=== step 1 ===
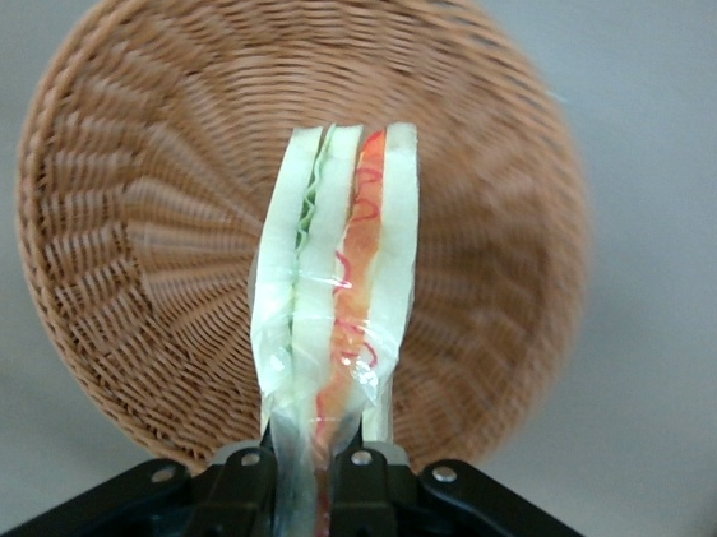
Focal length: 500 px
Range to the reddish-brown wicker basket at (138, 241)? 30 centimeters
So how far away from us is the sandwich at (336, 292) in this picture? 14 centimeters
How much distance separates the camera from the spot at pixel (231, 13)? 24 centimeters
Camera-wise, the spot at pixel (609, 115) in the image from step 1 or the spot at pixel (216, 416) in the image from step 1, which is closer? The spot at pixel (609, 115) in the image from step 1
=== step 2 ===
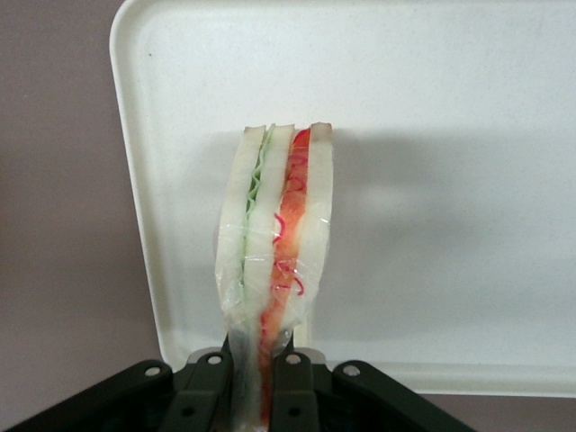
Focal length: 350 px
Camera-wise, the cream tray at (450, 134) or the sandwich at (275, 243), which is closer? The sandwich
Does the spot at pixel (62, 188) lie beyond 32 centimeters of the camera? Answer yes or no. No
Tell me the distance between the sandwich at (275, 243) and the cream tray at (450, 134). 14 centimeters
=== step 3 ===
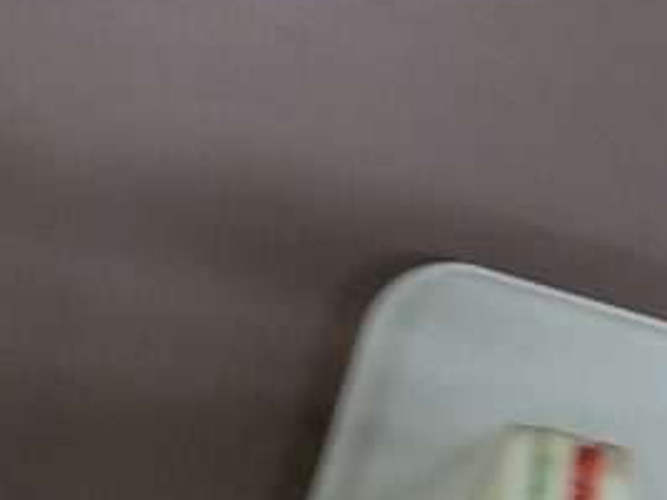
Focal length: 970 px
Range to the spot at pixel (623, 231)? 38 centimeters
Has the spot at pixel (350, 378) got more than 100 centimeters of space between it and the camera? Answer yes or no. No
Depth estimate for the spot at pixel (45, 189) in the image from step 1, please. 26 centimeters
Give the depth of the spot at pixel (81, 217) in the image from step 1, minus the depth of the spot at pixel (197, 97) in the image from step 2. 7 centimeters
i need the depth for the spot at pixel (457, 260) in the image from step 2 23 centimeters
